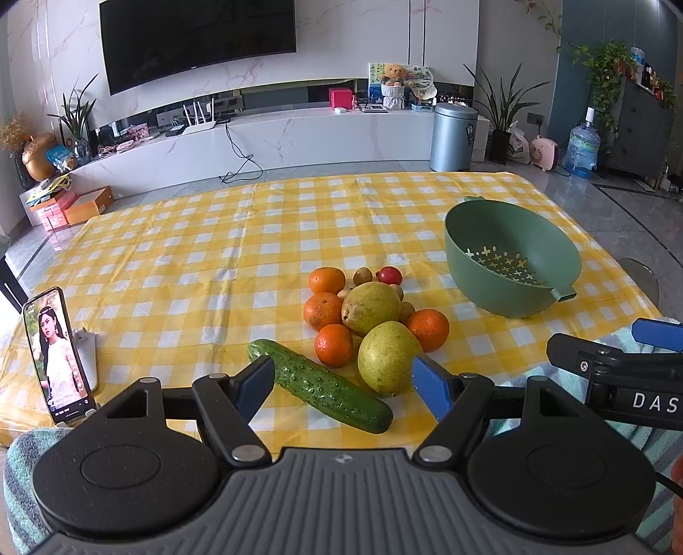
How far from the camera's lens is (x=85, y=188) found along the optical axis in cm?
156.6

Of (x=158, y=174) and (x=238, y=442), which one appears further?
(x=158, y=174)

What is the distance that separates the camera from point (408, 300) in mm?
401

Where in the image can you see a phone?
[58, 354]

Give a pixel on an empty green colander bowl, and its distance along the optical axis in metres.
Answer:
[512, 261], 0.456 metres

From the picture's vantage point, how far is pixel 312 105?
1794 millimetres

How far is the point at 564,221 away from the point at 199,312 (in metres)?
0.714

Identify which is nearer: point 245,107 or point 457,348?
point 457,348

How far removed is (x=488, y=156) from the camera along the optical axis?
192.8 centimetres

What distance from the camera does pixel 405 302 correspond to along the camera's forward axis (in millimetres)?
375

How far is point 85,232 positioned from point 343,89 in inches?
67.04

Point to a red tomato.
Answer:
[389, 276]

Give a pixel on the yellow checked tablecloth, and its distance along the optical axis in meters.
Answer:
[192,256], 0.482 meters

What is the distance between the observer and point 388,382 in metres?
0.273

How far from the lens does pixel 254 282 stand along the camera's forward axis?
0.431m

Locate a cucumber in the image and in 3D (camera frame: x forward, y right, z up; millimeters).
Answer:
(325,387), at (274, -16, -91)

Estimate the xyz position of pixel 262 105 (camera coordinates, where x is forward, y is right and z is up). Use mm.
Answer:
(1749, -514, 1145)

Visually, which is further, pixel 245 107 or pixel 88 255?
pixel 245 107

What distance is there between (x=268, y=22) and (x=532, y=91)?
1937 mm

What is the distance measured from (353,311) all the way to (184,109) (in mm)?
2012

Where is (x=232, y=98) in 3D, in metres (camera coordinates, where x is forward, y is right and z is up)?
(1.667, -0.696, 1.175)

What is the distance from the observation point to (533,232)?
427 millimetres
